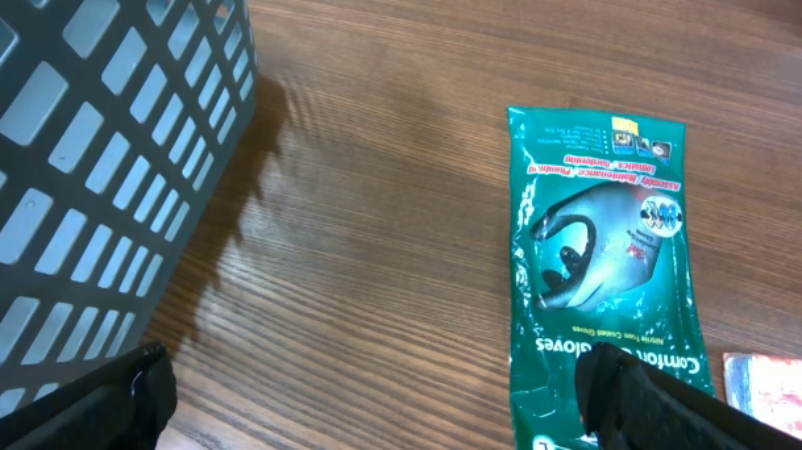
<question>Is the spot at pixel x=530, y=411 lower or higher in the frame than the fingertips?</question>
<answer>lower</answer>
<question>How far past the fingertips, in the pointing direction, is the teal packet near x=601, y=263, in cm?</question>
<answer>18.2</answer>
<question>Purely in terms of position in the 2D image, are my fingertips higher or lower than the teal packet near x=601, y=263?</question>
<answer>lower</answer>
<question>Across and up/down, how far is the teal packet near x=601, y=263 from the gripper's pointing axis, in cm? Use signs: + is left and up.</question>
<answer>(-15.4, -8.9)</answer>
